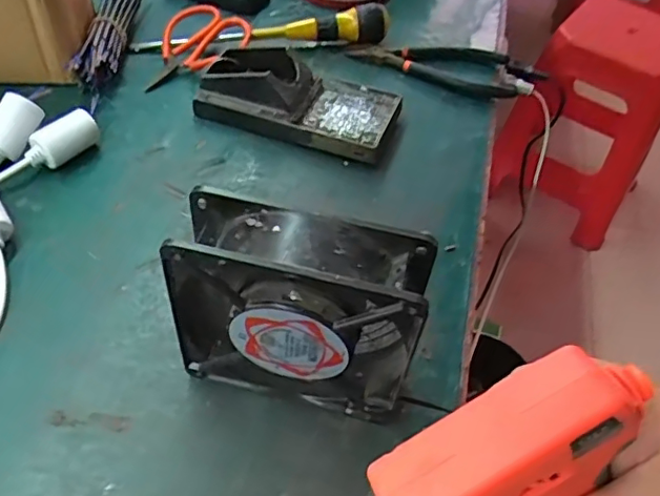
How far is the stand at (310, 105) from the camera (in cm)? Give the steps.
Edges: (205, 72), (393, 125)
Real size across the view ~ 16.0 cm
Size in the image = sqrt((393 - 205)**2 + (125 - 72)**2) = 195 px
Focal length ~ 600 px
Depth = focal length * real size / size in the image = 600 * 16.0 / 195 = 49.2 cm
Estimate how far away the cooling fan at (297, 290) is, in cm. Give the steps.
Edges: (160, 257), (427, 314)
Real size across the view ~ 14.0 cm
Size in the image = sqrt((427 - 160)**2 + (314 - 257)**2) = 273 px
Depth = focal length * real size / size in the image = 600 * 14.0 / 273 = 30.8 cm
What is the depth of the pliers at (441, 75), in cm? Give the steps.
Edges: (348, 50), (514, 96)
Real size across the view ~ 16.1 cm
Size in the image = sqrt((514 - 348)**2 + (96 - 50)**2) = 172 px
Depth = focal length * real size / size in the image = 600 * 16.1 / 172 = 56.2 cm
